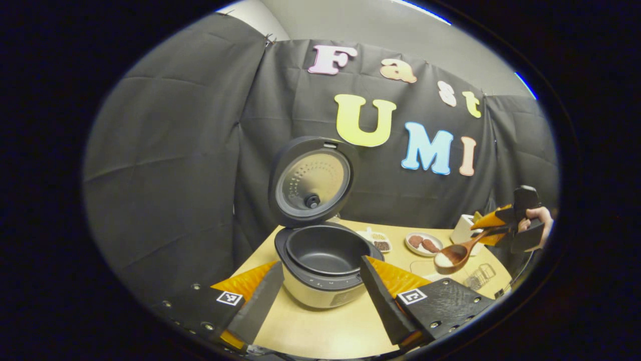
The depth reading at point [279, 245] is 35.7 cm.
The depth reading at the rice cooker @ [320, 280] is 26.2 cm.
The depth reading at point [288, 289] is 30.5 cm.
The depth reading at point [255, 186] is 90.0 cm.
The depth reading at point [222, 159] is 72.0 cm.
